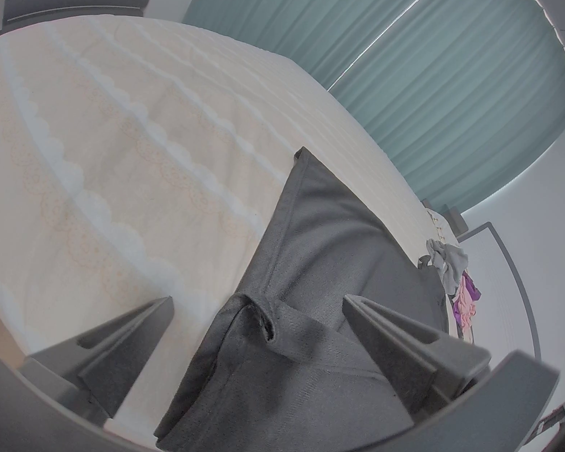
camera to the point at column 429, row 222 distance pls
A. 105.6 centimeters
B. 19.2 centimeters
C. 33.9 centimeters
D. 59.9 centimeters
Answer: A. 105.6 centimeters
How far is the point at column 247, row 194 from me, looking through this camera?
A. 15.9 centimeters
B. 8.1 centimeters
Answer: A. 15.9 centimeters
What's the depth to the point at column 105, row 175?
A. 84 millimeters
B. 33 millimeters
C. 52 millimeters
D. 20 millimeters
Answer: A. 84 millimeters
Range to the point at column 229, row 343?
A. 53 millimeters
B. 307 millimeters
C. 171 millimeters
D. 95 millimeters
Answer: D. 95 millimeters
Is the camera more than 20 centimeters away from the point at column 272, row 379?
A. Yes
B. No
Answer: B. No
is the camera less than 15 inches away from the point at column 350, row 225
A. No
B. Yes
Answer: B. Yes
